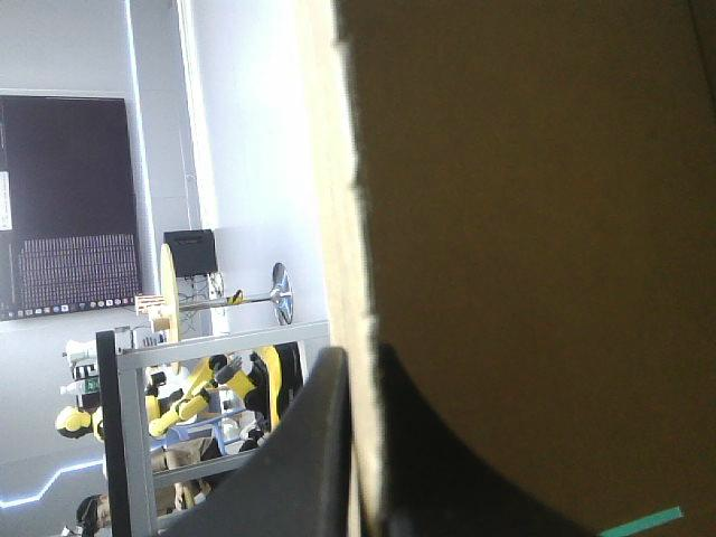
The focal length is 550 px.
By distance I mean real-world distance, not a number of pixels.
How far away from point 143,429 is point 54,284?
3426 millimetres

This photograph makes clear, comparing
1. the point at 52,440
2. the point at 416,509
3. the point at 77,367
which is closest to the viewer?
the point at 416,509

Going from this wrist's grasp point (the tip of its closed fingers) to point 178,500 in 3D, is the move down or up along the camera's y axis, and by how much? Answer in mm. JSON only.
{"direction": "down", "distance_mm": 1515}

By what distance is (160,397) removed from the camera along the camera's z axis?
3.466m

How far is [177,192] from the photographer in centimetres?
489.4

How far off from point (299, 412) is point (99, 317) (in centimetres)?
494.4

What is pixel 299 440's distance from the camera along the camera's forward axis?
0.263 ft

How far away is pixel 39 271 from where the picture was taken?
447.6 cm

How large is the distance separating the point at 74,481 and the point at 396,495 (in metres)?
4.991

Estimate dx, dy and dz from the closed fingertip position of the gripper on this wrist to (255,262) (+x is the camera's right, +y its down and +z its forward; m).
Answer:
(-0.709, 0.123, 3.876)

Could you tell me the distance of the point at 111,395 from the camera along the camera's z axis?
61.56 inches

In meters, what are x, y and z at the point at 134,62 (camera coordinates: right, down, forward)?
(-1.898, -1.557, 4.846)

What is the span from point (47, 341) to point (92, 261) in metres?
0.709

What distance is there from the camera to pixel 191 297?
15.786ft

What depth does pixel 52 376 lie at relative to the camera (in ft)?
14.257

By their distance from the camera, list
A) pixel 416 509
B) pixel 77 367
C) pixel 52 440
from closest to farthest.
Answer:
pixel 416 509 → pixel 77 367 → pixel 52 440

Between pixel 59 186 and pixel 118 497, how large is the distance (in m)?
3.704

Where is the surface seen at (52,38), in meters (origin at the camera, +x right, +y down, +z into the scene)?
(-2.496, -1.680, 4.632)

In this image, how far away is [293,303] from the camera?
341.4cm

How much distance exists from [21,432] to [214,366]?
186.8 cm

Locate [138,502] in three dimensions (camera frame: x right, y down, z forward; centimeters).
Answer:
(-59.5, 72.5, 154.5)

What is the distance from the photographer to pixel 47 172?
14.908 ft

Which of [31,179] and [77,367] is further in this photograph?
[31,179]

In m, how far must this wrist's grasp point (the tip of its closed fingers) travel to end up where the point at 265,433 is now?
3.701

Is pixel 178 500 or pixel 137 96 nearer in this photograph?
pixel 178 500

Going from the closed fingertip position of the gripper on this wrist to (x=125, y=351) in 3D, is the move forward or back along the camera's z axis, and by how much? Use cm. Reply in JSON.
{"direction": "forward", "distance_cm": 149.7}

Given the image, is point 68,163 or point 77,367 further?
point 68,163
